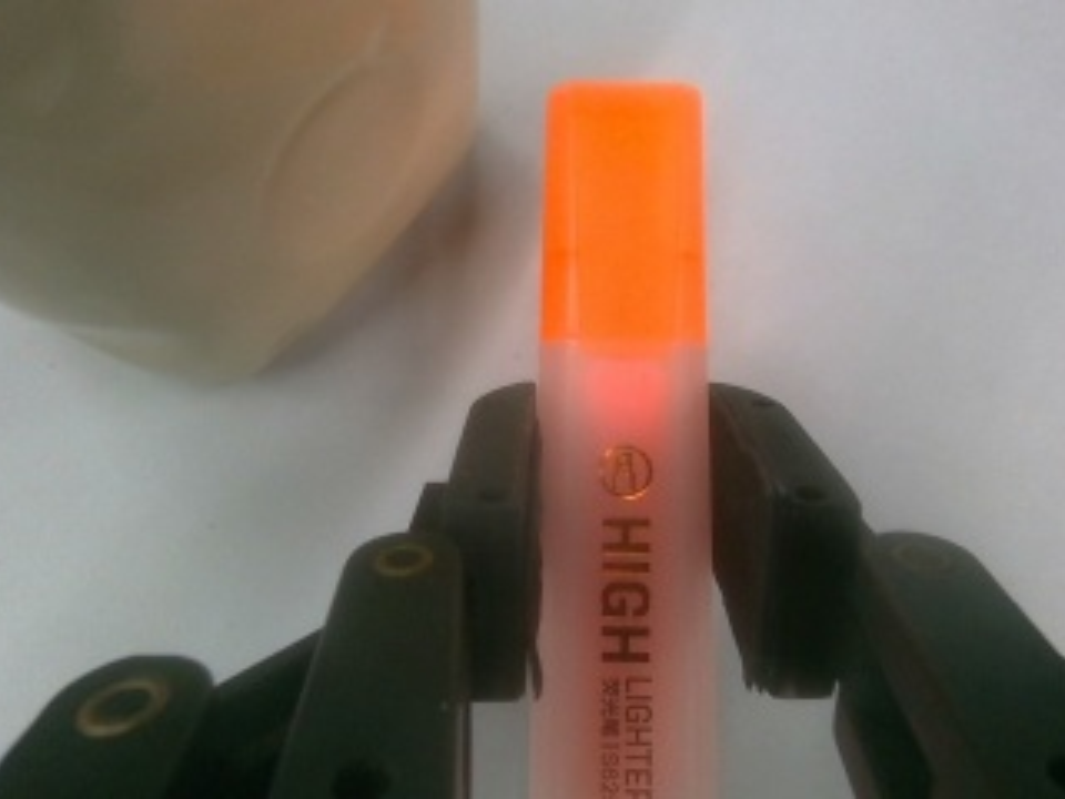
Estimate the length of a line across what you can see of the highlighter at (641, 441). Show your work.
Physical size: about 1.9 cm
Opposite edges: (544, 441), (707, 441)
Size in pixels = 707 - 544 = 163 px
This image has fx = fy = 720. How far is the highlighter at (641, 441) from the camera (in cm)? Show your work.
Distance = focal length * physical size / size in pixels = 720 * 1.9 / 163 = 8.4 cm
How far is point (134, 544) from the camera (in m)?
0.124
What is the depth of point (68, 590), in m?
0.122
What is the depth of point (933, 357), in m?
0.144
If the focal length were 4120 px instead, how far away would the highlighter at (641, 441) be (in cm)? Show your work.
Distance = focal length * physical size / size in pixels = 4120 * 1.9 / 163 = 48.0 cm
